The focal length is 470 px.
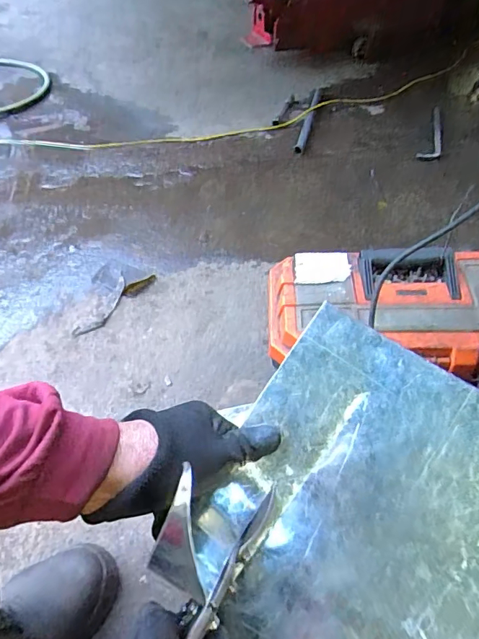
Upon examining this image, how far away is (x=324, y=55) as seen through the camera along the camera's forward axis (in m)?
1.533

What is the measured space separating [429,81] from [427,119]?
0.303 meters

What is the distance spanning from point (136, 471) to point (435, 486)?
0.713ft

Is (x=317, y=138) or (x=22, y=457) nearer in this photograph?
(x=22, y=457)

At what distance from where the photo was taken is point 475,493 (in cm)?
34.2

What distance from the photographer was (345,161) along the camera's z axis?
1236 mm

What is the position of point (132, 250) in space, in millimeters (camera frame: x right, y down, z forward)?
(-239, -154, 1054)

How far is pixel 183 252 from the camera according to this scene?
1.035m

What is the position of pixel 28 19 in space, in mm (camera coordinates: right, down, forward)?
(-888, -1261, 1988)

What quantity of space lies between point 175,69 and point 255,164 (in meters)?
0.678

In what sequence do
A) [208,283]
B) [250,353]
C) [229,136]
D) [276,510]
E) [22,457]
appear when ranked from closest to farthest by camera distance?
1. [22,457]
2. [276,510]
3. [250,353]
4. [208,283]
5. [229,136]

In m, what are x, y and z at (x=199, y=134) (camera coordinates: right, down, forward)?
(-0.117, -0.541, 1.381)

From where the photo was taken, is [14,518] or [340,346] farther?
[340,346]

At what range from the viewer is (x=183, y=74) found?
1.645 meters

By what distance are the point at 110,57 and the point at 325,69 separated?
2.455 feet

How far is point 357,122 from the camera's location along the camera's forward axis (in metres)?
1.345

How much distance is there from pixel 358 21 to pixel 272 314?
4.387 ft

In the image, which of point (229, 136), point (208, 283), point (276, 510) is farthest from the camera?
point (229, 136)

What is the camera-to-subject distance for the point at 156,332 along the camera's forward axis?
891 millimetres

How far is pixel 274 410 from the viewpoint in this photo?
388 millimetres

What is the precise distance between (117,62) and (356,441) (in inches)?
67.11

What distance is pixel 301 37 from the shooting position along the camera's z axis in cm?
150.6

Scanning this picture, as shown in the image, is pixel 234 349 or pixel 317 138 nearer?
pixel 234 349
